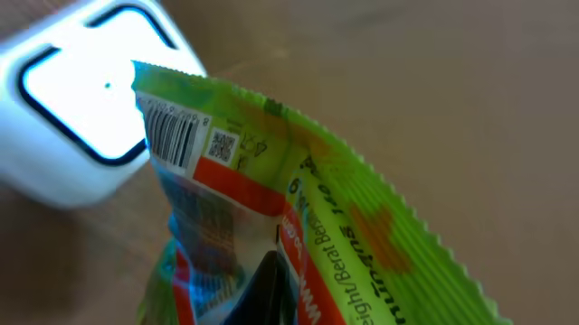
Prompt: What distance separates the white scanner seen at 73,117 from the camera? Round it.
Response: approximately 17 cm

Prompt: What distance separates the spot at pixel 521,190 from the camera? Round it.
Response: approximately 26 cm

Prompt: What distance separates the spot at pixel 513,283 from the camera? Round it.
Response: approximately 37 cm

